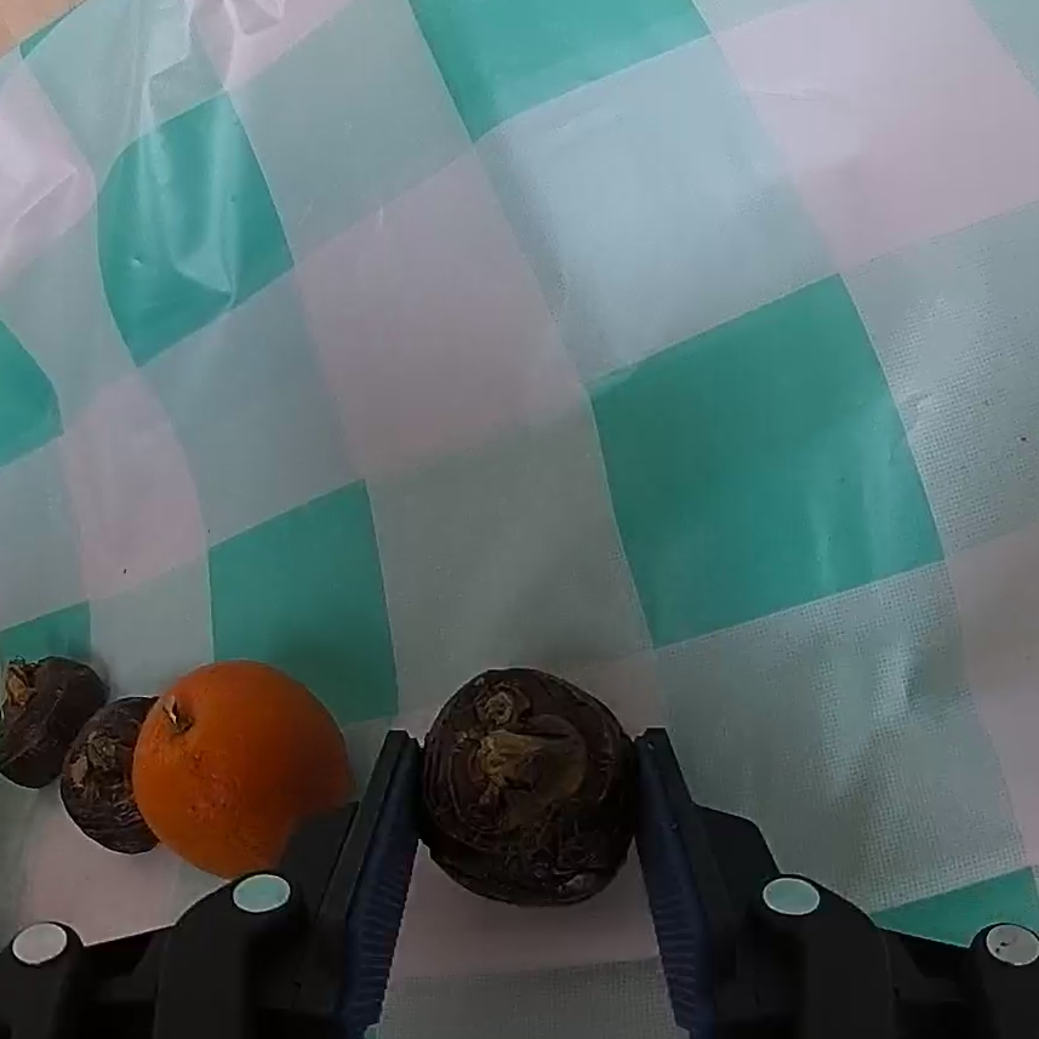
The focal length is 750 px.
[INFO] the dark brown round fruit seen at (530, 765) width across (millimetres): 32
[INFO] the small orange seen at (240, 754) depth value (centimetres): 12.3
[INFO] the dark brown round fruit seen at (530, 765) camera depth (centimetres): 10.7
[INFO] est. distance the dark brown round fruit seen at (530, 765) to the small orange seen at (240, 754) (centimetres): 5.3
